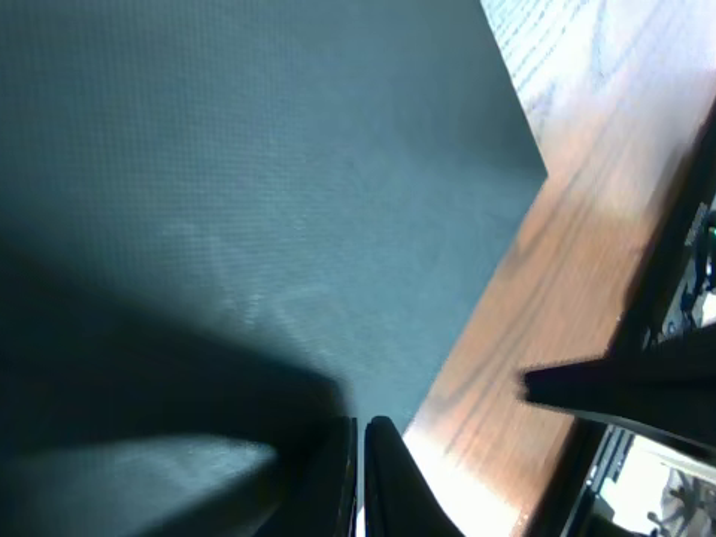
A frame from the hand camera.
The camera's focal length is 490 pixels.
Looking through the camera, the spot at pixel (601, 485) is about 35.4 centimeters away.
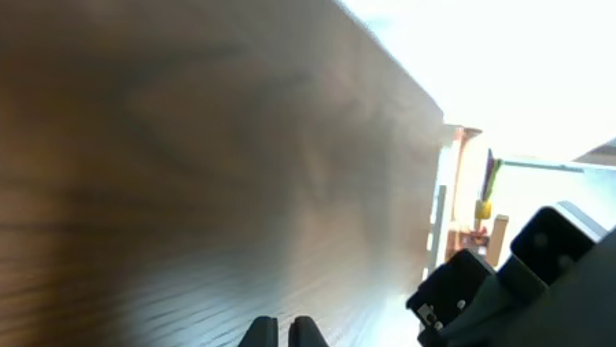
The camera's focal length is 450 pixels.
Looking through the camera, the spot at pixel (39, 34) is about 13.2 centimeters away.
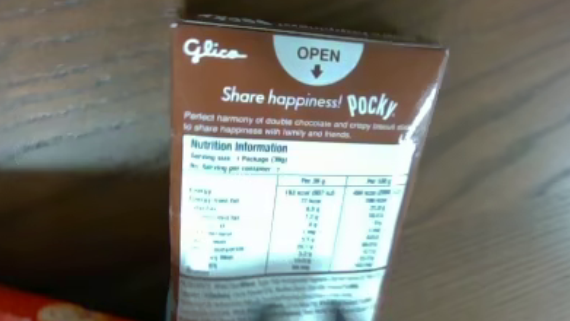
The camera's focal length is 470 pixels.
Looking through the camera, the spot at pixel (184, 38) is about 11.9 centimeters away.
